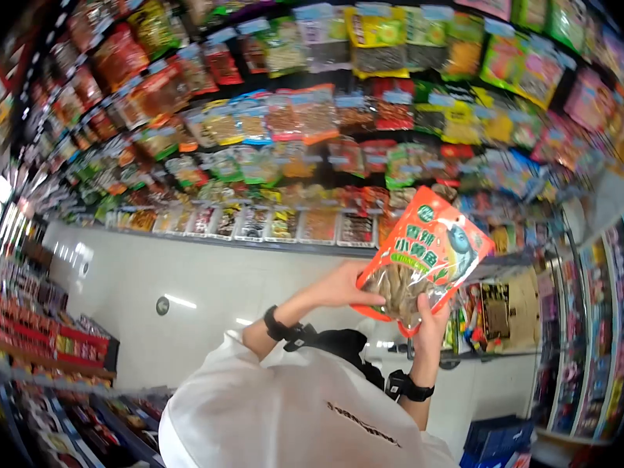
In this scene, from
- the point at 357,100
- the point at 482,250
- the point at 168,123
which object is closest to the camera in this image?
the point at 482,250

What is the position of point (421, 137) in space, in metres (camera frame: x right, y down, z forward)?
(0.481, -0.427, 0.919)

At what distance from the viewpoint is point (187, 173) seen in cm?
130.1

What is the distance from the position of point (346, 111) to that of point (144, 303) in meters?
2.134

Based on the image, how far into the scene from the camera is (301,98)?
0.777 m

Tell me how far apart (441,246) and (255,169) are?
1.067 m

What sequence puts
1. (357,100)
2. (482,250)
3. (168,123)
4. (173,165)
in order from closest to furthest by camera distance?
(482,250), (357,100), (168,123), (173,165)

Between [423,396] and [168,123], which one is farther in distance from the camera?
[168,123]

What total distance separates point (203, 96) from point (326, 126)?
642 millimetres

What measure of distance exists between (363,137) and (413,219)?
2.351 ft

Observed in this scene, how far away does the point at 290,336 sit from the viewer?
413 millimetres

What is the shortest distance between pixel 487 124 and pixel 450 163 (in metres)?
0.287

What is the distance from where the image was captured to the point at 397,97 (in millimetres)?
643

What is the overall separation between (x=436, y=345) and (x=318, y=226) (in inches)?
52.37

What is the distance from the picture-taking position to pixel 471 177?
3.224ft

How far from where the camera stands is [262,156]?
3.610 ft

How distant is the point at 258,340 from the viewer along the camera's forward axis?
39.5cm

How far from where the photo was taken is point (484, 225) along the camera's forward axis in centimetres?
141.5

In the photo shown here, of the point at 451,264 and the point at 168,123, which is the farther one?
the point at 168,123

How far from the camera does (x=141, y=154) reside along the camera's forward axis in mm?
1134

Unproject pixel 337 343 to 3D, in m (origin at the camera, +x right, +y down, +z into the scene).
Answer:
(0.105, 0.450, 0.910)

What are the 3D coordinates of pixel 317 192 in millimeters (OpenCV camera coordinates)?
(29, -229, 1323)
